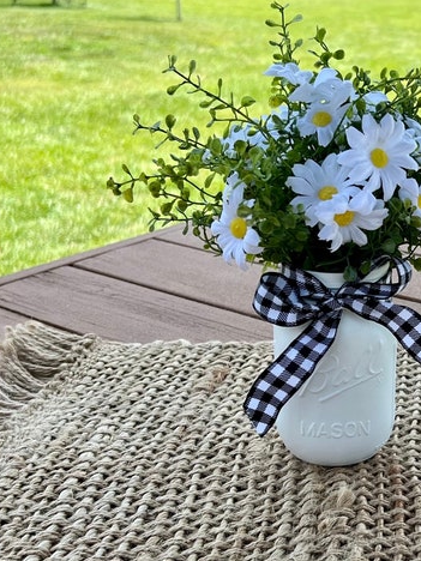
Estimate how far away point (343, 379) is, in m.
0.71
